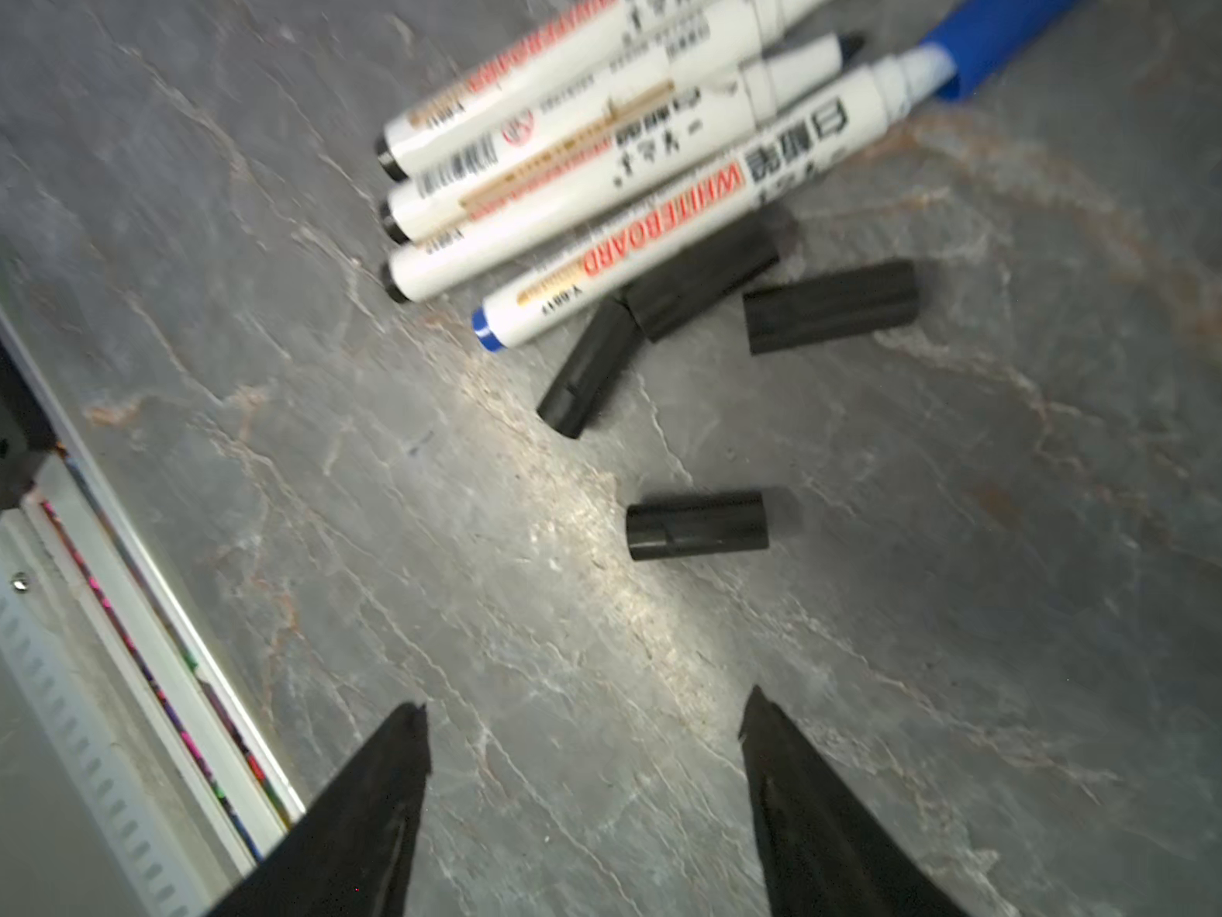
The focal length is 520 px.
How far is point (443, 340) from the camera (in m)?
0.157
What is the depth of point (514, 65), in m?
0.127
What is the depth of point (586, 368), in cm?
13.1
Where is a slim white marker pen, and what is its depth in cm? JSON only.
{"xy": [743, 19], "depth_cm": 11.0}
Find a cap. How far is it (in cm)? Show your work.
Position in the image: (677, 527)
Opposite edges: (625, 532), (766, 519)
Apparent size = sqrt((766 - 625)^2 + (532 - 519)^2) = 142 px
Actual size ≈ 3.4 cm
Distance from the camera = focal length * actual size / apparent size = 520 * 3.4 / 142 = 12.5 cm
